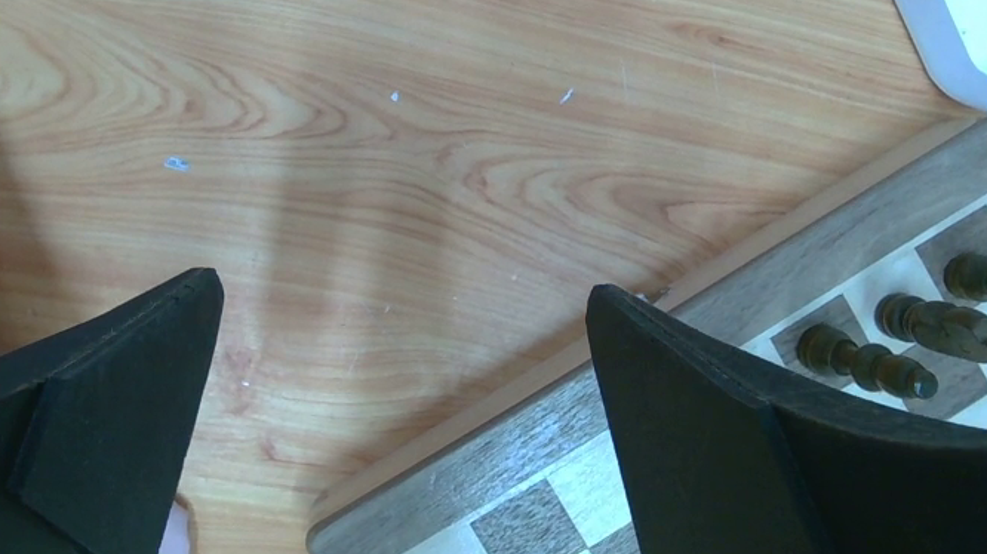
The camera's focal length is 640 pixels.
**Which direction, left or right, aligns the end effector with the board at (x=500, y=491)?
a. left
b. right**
b

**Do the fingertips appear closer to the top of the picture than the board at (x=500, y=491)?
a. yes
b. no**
a

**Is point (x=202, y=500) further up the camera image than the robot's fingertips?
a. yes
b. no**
b

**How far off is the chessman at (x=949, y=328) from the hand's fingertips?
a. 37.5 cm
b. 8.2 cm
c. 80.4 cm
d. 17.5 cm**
d

